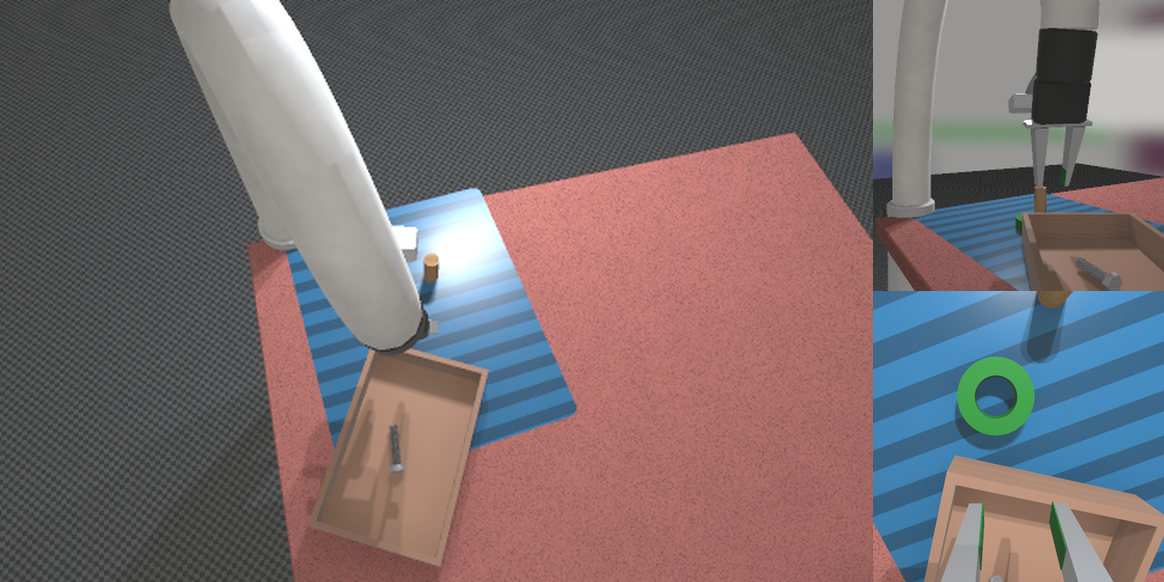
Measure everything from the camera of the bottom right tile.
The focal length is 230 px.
depth from camera for the tray at [1031, 540]
In centimeters, please. Roughly is fine. Answer in a sentence. By my estimate, the tray at [1031, 540] is 22 cm from the camera.
Judge whether the spot at [1158, 574] lies more than 50 cm away from the camera. Yes or no? No
Tell me which of the spot at [1150, 417] and the spot at [882, 318] is more distant from the lens. Answer in a sentence. Looking at the spot at [1150, 417] and the spot at [882, 318], the one further back is the spot at [1150, 417].
